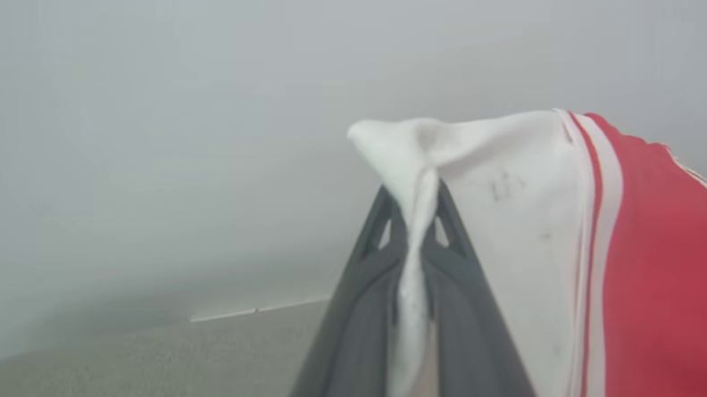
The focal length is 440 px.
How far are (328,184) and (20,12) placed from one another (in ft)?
1.016

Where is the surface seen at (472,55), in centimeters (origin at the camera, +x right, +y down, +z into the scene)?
(11.5, -14.1, 40.7)

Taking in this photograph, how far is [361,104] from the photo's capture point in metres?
0.444

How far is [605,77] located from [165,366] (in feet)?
1.614

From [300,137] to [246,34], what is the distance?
0.117 meters

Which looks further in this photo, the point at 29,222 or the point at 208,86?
the point at 29,222

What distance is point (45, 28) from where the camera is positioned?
0.401 meters

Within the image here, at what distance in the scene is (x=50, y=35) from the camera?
40.5 centimetres

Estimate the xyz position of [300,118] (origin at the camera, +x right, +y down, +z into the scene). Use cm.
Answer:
(-5.4, -8.3, 45.6)

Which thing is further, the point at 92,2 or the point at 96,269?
the point at 96,269

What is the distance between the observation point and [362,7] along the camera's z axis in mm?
381

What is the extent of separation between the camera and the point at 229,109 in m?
0.451

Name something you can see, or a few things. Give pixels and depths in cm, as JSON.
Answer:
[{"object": "pale wall", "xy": [134, 29], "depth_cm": 40.0}]

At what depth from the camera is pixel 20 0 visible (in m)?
0.385

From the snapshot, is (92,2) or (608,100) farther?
(608,100)

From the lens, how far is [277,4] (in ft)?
1.253

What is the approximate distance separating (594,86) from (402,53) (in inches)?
8.45

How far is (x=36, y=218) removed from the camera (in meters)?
0.547
